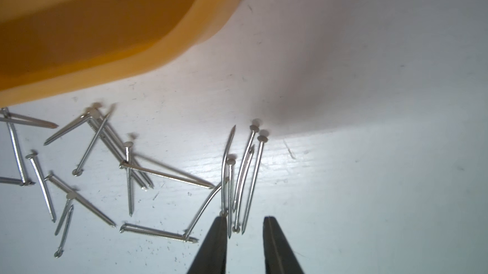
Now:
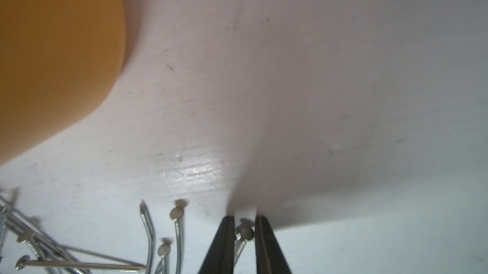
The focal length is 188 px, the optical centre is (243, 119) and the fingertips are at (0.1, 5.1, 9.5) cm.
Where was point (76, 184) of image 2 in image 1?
[161, 100]
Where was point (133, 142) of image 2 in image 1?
[214, 66]
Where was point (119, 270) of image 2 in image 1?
[177, 182]
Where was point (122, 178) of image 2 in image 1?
[199, 96]
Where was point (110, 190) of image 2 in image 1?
[187, 105]
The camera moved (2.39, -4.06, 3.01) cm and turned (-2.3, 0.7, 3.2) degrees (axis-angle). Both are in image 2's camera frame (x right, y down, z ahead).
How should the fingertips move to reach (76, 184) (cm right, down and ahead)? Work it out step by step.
In image 1: (161, 100)
Lens distortion: small
Without the rotation = (161, 100) rotated by (2.3, -0.7, -3.2) degrees = (157, 97)
Shift in y = 97 - 184 = -87 px
Pixels from centre = 97 - 119 = -22 px
Depth = (focal length * move down - pixels from centre * move ahead) / shift = (188 * (-4.06) - (-22) * 3.01) / (-87) = (-763.28 - (-66.22)) / (-87) = -697.06 / (-87) = 8.0 cm
Right of the camera ~ -7.2 cm
Down from the camera ~ 2.6 cm
Offset = (right, down, depth) - fingertips = (-7.2, 2.6, 8.0) - (0.1, 5.1, 9.5) = (-7.3, -2.5, -1.5) cm
Would closing now pinch that exact spot? no
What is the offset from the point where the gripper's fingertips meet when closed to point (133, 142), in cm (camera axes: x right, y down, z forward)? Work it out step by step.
In image 1: (214, 66)
Lens distortion: small, but non-square pixels can throw off triangulation
Depth ~ 7.5 cm
Right of the camera = (x - centre x) * depth / focal length = (133 - 243) * 7.5 / 188 = -4.4 cm
Down from the camera = (y - centre y) * depth / focal length = (142 - 119) * 7.5 / 188 = 0.9 cm
Offset = (right, down, depth) - fingertips = (-4.4, 0.9, 7.5) - (0.1, 5.1, 9.5) = (-4.5, -4.2, -2.0) cm
Would closing now pinch that exact spot? no
